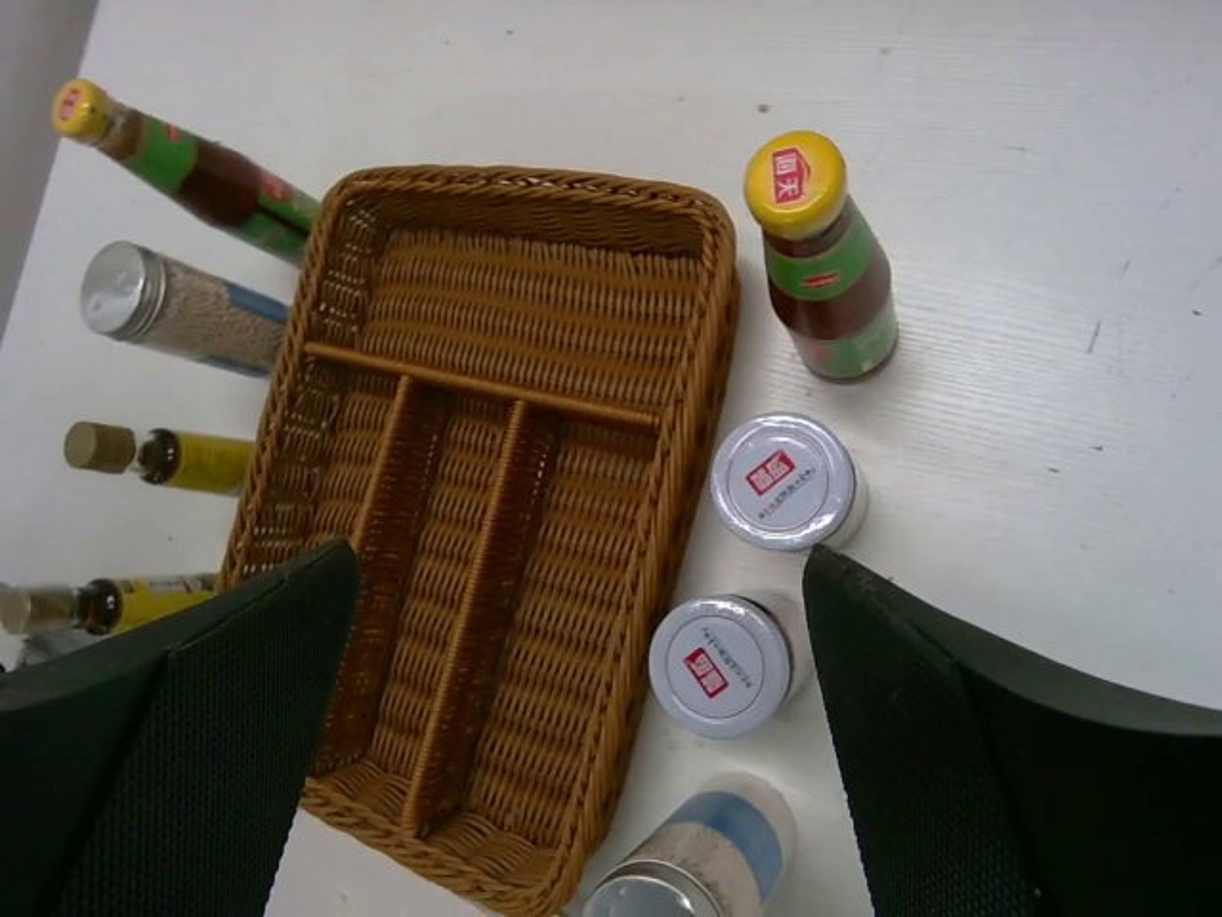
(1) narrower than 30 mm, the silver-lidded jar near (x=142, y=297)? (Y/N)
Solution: N
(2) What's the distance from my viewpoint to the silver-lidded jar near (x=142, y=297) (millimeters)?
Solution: Maybe 426 mm.
